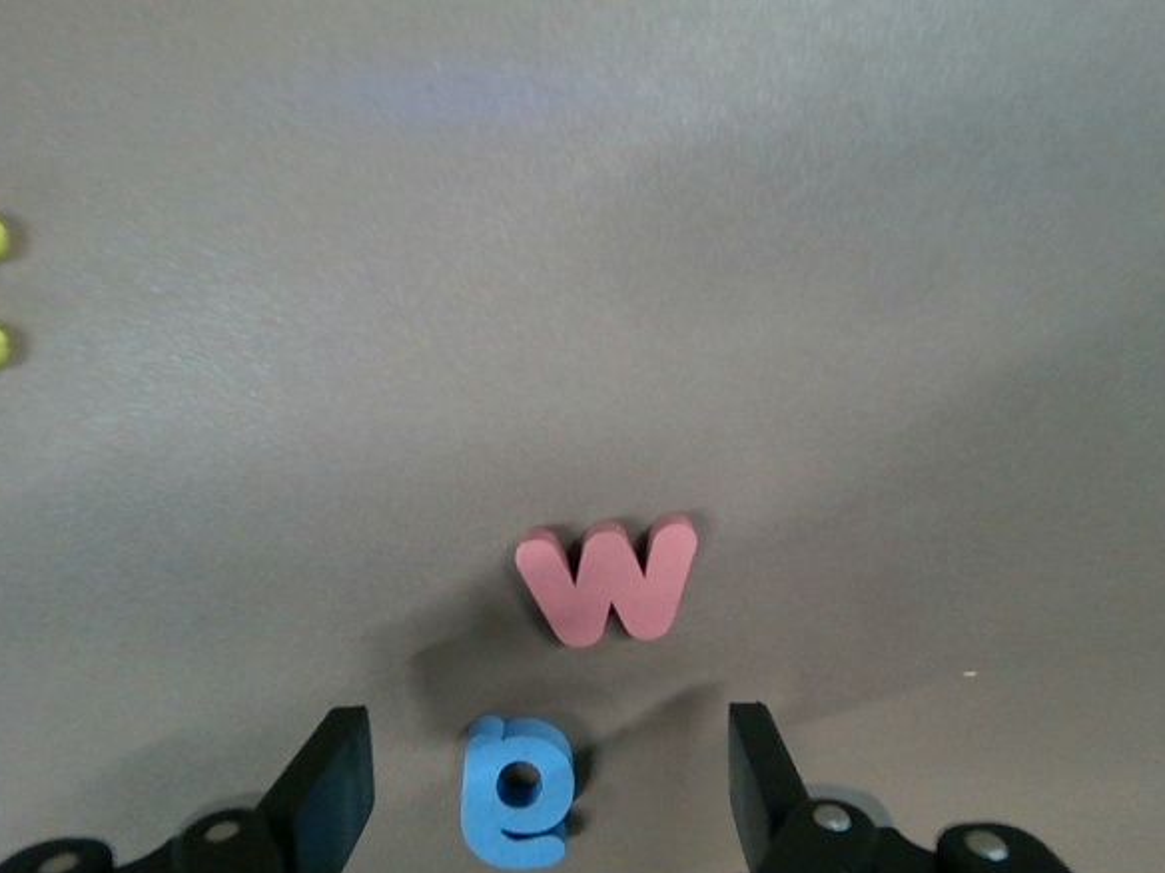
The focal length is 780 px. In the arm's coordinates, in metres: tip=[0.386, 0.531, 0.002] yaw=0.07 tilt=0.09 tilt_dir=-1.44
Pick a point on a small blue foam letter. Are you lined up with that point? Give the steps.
Small blue foam letter: pixel (513, 818)
Spot straight below the gripper: (550, 728)
Gap right in the picture ≈ -0.008 m
Gap up in the picture ≈ -0.014 m
Picture right, in the arm's axes = (cos(yaw), sin(yaw)) = (cos(0.07), sin(0.07)) = (0.998, 0.070)
Picture up, in the arm's axes = (-sin(yaw), cos(yaw)) = (-0.070, 0.998)
Move = gap right * picture right + gap up * picture up = -0.008 * (0.998, 0.070) + (-0.014) * (-0.070, 0.998) = (-0.007, -0.015) m
Goal = tip + move = (0.386, 0.531) + (-0.007, -0.015) = (0.379, 0.516) m
Length of the move = sqrt((-0.007)^2 + (-0.015)^2) = 0.017 m
Lined up (within 0.02 m)? 0.017 < 0.02, so yes
